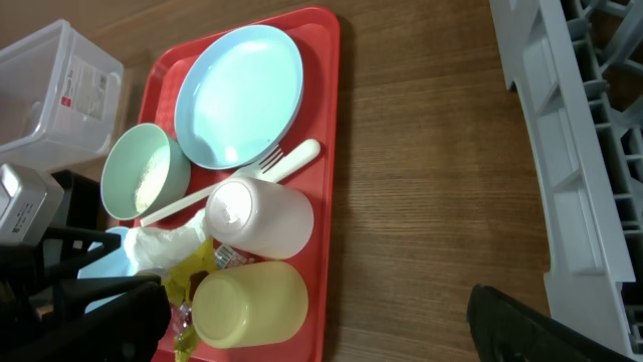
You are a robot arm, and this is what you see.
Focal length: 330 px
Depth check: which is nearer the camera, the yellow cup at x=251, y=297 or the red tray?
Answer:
yellow cup
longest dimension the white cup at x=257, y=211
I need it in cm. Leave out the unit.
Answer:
9.9
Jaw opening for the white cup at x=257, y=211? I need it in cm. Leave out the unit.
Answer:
6.3
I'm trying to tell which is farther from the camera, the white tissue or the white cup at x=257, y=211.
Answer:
white tissue
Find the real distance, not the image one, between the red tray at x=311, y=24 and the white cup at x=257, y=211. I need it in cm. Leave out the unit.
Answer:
25.2
